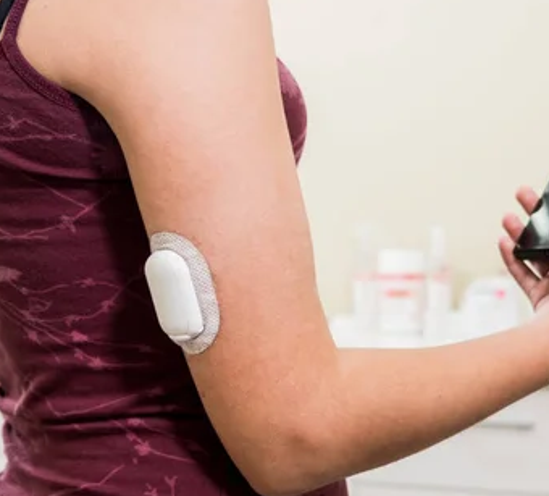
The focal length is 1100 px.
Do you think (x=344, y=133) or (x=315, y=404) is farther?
(x=344, y=133)

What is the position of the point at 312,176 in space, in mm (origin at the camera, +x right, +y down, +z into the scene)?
(73, -136, 2120)

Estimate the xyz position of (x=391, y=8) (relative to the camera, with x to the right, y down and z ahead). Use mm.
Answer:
(217, -442, 2044)

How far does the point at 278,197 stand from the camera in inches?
21.2

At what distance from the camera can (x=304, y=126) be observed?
0.70 meters

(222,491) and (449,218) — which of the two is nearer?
(222,491)

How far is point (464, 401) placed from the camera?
575 millimetres

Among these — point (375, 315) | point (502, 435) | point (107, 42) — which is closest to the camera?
point (107, 42)

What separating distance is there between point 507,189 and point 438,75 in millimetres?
246

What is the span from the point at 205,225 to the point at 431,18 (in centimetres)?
157

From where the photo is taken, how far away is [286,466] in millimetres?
558

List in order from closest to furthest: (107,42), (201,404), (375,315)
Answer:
1. (107,42)
2. (201,404)
3. (375,315)

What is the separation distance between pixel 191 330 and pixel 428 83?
1553 millimetres

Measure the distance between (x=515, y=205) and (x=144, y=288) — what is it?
4.75 feet

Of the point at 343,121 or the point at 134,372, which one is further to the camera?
the point at 343,121

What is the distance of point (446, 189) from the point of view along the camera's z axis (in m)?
2.03

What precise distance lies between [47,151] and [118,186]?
42 millimetres

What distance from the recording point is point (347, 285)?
2.12m

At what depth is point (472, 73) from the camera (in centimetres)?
200

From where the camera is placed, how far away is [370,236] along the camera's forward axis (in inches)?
80.4

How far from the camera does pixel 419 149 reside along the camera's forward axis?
80.4 inches

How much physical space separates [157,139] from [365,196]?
5.16 ft

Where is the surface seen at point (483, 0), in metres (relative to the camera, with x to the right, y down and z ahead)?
(0.38, -0.45, 1.99)
